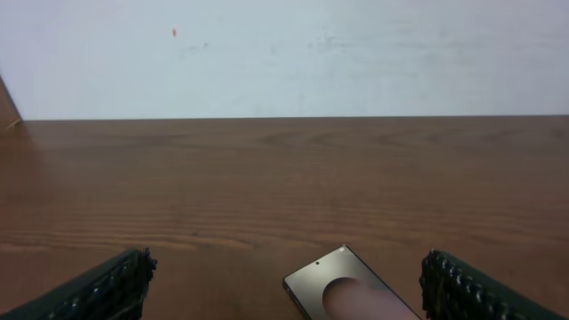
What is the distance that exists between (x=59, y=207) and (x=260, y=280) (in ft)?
0.94

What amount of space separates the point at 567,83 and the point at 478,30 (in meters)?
0.23

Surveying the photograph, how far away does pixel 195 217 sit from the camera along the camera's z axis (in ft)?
1.19

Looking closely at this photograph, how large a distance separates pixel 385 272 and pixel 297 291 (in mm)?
91

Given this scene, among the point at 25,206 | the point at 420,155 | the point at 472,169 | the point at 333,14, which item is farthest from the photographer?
the point at 333,14

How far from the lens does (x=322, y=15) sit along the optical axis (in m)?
0.52

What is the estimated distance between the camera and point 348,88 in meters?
0.59

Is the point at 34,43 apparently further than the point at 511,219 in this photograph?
Yes

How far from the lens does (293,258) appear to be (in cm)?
30.7

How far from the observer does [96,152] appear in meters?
0.50

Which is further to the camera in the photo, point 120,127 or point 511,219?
point 120,127

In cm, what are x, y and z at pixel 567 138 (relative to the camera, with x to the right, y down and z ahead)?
(50.6, -3.8, 52.6)

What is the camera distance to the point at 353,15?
1.717ft

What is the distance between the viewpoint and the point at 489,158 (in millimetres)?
472

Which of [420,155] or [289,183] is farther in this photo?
[420,155]

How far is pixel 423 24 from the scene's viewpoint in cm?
53.1

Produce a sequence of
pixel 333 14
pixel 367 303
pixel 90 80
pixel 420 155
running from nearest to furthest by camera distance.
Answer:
1. pixel 367 303
2. pixel 420 155
3. pixel 333 14
4. pixel 90 80

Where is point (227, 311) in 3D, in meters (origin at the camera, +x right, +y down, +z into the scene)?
(-0.049, 0.131, 0.258)

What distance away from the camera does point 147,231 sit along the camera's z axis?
34.3 centimetres

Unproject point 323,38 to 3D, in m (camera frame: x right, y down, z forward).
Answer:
(0.071, -0.221, 0.543)

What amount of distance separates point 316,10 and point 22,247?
0.53 metres

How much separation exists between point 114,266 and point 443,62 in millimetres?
635

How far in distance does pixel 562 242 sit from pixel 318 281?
275mm
